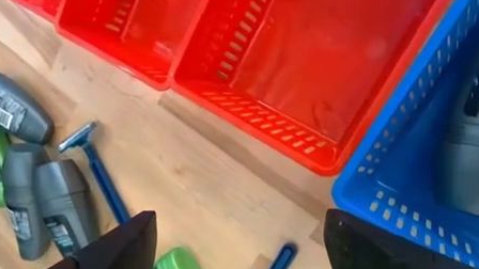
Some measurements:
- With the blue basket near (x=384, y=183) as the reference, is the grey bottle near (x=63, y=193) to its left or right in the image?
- Left
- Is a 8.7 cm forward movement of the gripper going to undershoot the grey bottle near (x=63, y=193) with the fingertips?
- Yes
